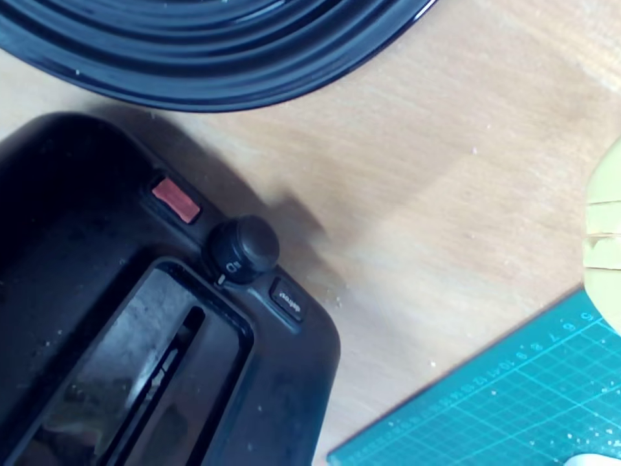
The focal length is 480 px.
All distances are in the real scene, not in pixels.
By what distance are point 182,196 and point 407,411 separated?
0.963 feet

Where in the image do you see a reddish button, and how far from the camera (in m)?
[176, 199], 0.268 m

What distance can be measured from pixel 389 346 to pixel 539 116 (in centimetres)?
21.7

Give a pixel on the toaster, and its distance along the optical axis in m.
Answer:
(15, 194), 0.218 m

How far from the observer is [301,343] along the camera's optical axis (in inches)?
11.68

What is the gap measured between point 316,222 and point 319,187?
0.029m

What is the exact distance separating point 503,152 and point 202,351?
0.191 metres

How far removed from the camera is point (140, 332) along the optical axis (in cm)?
22.4

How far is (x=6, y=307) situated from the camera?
7.46 inches

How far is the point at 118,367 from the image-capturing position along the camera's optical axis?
21.0cm

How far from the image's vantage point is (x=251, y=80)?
24.5cm

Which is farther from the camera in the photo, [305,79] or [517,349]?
[517,349]

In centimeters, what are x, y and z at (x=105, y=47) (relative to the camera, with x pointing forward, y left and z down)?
(25.3, 10.6, -9.6)

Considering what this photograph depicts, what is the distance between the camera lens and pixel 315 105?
0.894 ft

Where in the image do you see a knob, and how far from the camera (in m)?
[242, 250], 0.265 m

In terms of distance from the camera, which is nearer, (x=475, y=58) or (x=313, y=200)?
(x=475, y=58)

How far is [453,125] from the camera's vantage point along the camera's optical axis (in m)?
0.257

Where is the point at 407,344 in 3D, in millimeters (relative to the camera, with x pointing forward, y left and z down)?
(381, -78, 89)

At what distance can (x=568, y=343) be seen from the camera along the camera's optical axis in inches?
12.97
